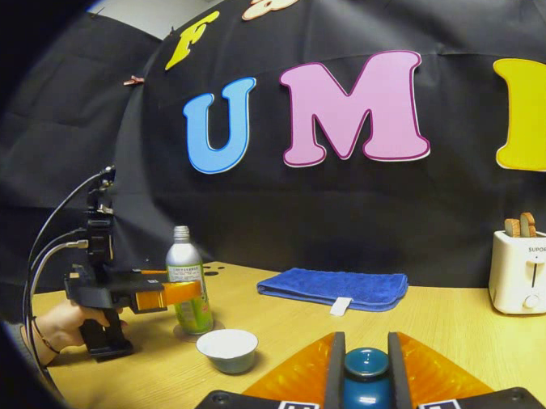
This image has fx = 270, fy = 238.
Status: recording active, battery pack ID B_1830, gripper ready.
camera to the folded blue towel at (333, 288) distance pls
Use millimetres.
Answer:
598
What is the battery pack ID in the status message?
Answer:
Battery pack B_1830
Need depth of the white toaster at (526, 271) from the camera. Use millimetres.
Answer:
251
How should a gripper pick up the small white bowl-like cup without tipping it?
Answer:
Grip it gently by the rim and lift it straight up, keeping it level.
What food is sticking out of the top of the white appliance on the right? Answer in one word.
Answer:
Bread
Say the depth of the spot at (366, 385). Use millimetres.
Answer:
84
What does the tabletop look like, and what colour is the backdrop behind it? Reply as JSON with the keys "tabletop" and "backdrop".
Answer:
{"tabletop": "light wood", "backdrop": "black"}
